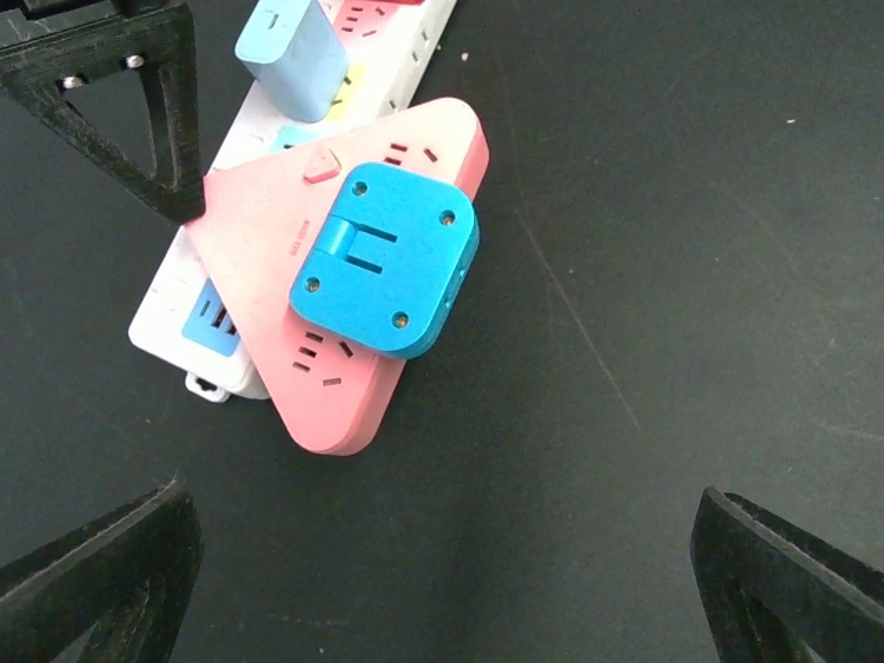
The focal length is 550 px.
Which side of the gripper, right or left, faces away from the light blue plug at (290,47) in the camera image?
right

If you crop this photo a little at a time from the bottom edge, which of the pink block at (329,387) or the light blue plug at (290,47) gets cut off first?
the pink block

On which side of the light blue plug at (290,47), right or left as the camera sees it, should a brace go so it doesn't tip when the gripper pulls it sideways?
right

